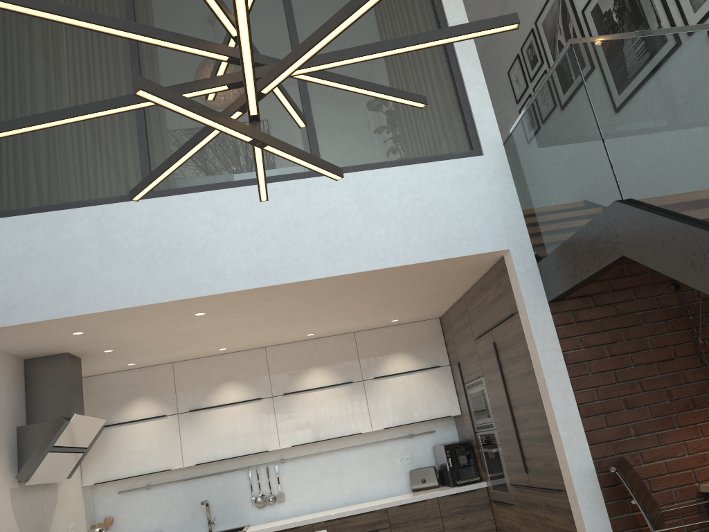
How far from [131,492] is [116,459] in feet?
1.43

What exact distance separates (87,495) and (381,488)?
104 inches

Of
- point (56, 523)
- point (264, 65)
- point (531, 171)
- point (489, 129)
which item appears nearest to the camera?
point (264, 65)

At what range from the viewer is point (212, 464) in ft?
18.9

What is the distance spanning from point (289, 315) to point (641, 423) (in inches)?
100

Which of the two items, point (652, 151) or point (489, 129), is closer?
point (652, 151)

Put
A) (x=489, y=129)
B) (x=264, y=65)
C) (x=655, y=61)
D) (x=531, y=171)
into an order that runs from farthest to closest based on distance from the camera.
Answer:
(x=489, y=129), (x=531, y=171), (x=655, y=61), (x=264, y=65)

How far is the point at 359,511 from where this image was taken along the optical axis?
5.20 metres

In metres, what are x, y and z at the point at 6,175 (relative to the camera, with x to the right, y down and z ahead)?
(-2.25, -0.58, 3.97)

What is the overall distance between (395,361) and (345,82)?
4.62 metres

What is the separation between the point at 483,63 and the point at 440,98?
341 cm

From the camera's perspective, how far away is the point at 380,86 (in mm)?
1579

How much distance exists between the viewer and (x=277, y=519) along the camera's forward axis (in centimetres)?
568

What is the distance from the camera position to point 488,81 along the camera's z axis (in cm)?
742

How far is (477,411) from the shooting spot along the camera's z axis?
6.44 meters

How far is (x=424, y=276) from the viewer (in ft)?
14.4

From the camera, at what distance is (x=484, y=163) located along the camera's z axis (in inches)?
168

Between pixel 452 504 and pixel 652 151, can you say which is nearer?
pixel 652 151

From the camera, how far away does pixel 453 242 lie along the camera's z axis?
407 centimetres

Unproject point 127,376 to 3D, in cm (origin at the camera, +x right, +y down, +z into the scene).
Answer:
(-208, 101, 563)

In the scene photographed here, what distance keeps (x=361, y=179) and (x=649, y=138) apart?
6.11 feet

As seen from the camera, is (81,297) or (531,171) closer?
(81,297)

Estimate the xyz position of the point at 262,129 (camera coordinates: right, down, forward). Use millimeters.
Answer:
(-634, -945, 4241)
